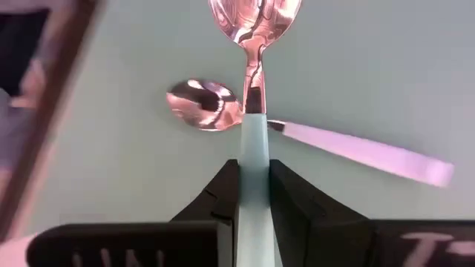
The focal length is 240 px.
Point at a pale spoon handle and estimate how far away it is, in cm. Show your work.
Pixel: (408, 164)
Opposite edges: (363, 163), (370, 140)
Span in pixels = sqrt((370 - 363)**2 + (163 - 140)**2) = 24 px
Physical span ~ 1.4 cm
Distance = focal length * physical span / span in pixels = 240 * 1.4 / 24 = 14.0 cm
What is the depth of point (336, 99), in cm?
14.5
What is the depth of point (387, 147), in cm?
13.9
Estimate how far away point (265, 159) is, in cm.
9.7
